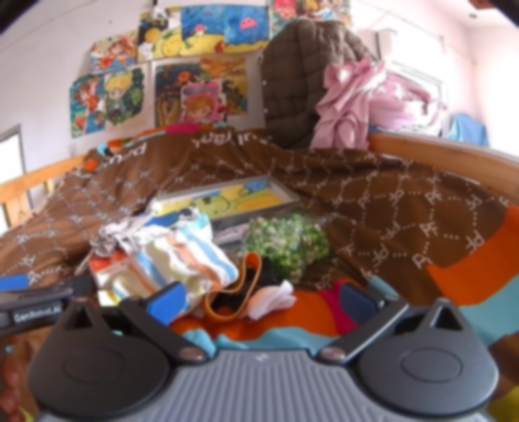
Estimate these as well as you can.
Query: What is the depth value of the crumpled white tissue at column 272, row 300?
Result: 26.2cm
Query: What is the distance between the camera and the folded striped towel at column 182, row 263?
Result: 28.2cm
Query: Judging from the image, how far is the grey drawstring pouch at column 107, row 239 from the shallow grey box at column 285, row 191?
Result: 42.4cm
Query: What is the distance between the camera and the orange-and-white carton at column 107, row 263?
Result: 31.2cm
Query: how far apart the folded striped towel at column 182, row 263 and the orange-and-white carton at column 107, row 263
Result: 14.3cm
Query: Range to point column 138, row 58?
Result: 98.3cm
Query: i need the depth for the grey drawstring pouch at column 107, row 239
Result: 30.7cm
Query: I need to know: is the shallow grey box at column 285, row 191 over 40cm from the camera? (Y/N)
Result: Y
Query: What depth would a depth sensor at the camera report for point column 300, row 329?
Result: 25.2cm
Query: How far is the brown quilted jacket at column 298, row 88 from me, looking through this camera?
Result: 87.5cm
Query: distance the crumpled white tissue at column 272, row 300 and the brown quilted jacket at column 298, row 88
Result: 90.7cm
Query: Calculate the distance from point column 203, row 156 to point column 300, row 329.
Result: 69.6cm
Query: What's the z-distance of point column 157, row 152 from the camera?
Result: 80.0cm
